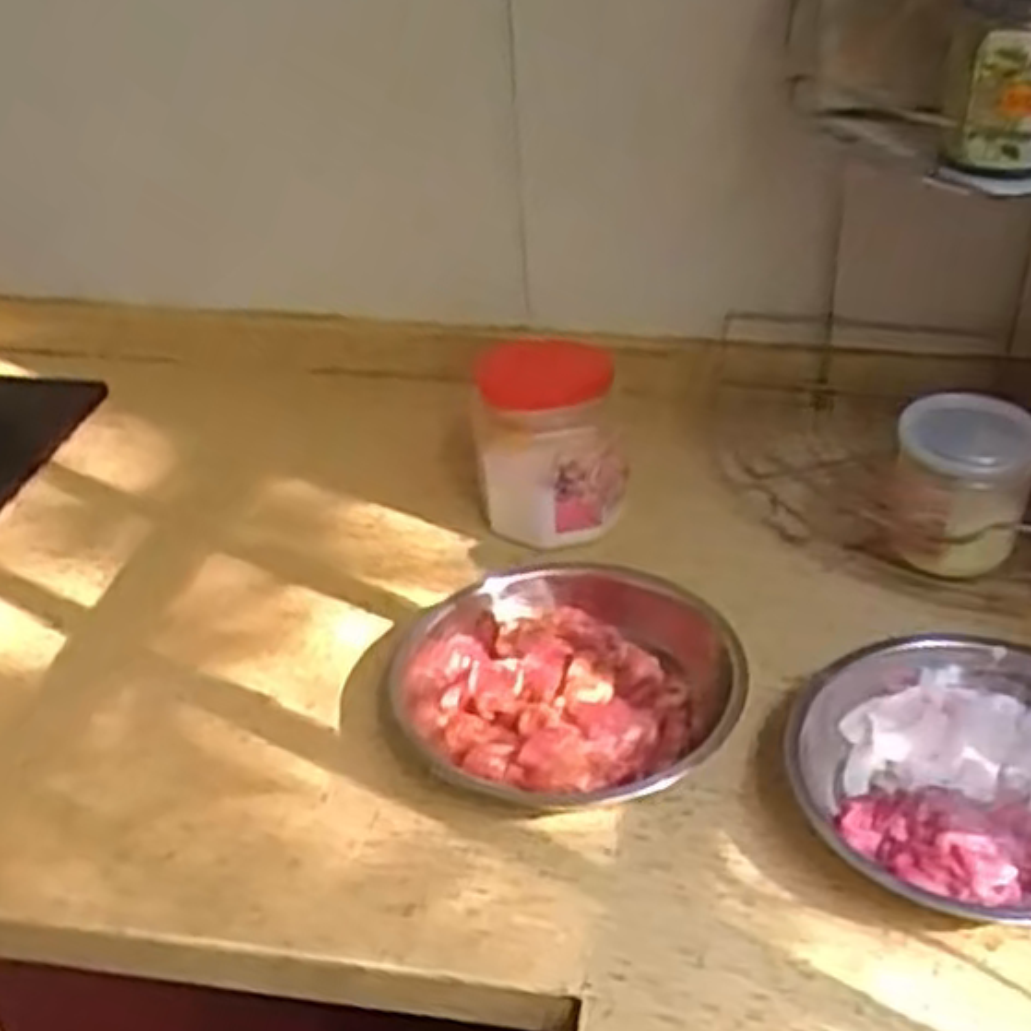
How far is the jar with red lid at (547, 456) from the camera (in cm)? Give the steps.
Opposite edges: (547, 336), (547, 549)
Physical span: about 14.5 cm
Span in the image = 549 - 336 = 213 px
Focal length: about 1230 px
Depth = focal length * physical span / span in the image = 1230 * 14.5 / 213 = 83.7 cm
